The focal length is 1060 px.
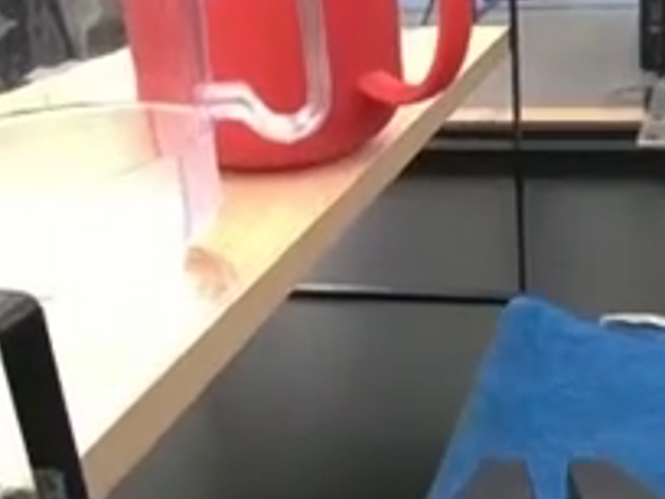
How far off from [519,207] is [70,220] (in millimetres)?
497

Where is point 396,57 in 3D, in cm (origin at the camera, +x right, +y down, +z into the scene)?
(2.1, -6.0, 33.9)

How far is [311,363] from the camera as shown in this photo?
1.752 ft

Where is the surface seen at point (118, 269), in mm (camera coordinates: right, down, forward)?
(-44, 4, 227)

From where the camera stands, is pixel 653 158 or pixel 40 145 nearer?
pixel 40 145

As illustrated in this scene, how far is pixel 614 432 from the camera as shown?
427 mm

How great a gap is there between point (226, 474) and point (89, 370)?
24.0 cm

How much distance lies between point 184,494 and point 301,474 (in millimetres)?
49

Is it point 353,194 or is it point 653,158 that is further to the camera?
point 653,158

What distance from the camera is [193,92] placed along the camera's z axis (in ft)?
0.755

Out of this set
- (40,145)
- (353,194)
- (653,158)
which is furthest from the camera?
(653,158)

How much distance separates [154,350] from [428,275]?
1.304 ft

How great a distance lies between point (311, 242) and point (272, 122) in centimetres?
6.3

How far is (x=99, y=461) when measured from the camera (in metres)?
0.199

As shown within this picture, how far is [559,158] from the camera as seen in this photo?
78.0cm

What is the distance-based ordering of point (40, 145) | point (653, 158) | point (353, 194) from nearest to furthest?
point (40, 145), point (353, 194), point (653, 158)

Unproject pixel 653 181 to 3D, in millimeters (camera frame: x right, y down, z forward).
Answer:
(222, -47, 714)

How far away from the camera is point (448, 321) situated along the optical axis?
0.557 metres

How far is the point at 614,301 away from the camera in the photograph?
55.1 centimetres

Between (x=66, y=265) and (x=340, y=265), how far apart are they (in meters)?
0.430

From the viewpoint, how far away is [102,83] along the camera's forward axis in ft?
0.695

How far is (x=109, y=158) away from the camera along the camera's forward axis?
0.709 feet
